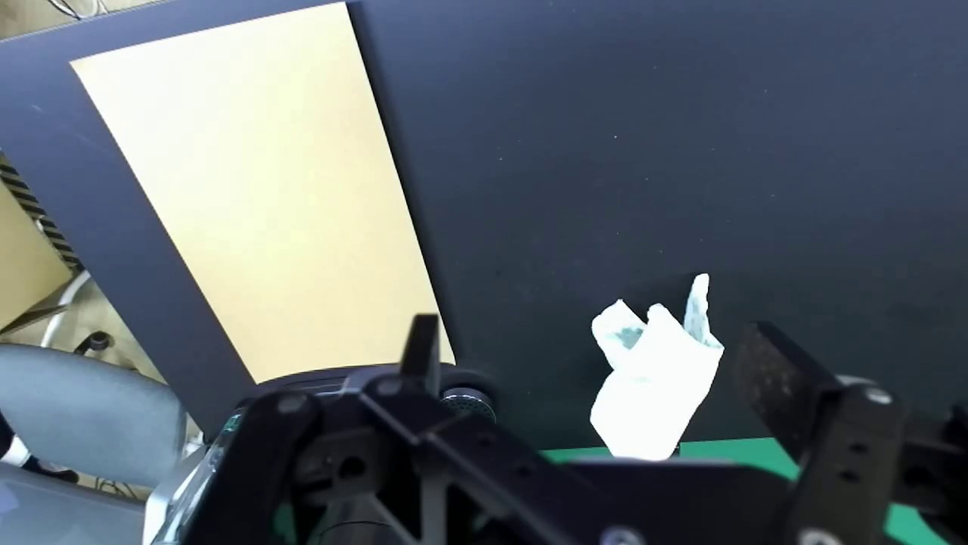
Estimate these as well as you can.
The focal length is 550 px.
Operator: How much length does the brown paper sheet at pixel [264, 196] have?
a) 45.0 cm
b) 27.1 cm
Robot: a) 45.0 cm
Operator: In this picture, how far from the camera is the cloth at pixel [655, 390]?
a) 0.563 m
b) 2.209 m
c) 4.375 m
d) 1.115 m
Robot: a) 0.563 m
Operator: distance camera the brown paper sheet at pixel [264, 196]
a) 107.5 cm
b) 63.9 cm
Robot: b) 63.9 cm
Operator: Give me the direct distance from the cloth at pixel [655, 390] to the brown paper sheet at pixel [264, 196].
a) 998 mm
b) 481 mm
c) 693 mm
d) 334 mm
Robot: b) 481 mm
